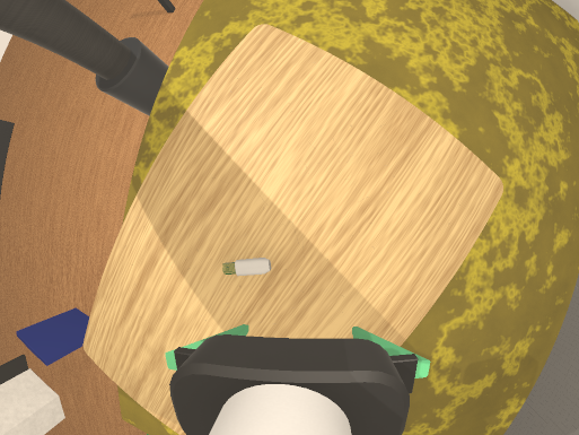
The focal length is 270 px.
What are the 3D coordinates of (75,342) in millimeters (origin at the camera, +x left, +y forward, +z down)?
(1215, 1068, 658)

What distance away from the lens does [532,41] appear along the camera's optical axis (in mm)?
231

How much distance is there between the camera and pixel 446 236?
25.7 centimetres

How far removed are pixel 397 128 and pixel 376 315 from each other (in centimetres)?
20.3

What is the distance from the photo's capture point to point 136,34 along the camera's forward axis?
1318 mm

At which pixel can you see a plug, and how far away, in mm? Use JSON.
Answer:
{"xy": [247, 267], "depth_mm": 271}

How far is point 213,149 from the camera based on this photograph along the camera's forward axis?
0.952 feet

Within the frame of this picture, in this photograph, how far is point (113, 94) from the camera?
30.9 centimetres

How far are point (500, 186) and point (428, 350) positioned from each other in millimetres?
212

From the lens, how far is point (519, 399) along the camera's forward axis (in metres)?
0.236

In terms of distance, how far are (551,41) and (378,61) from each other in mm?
339

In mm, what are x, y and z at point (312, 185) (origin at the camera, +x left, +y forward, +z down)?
(-23, 276, -32)

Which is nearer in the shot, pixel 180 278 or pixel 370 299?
pixel 370 299

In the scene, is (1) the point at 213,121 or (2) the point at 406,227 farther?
(1) the point at 213,121

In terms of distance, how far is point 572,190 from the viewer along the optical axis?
228 mm

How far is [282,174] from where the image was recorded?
280 mm

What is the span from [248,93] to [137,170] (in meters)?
0.168

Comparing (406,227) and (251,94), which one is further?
(251,94)
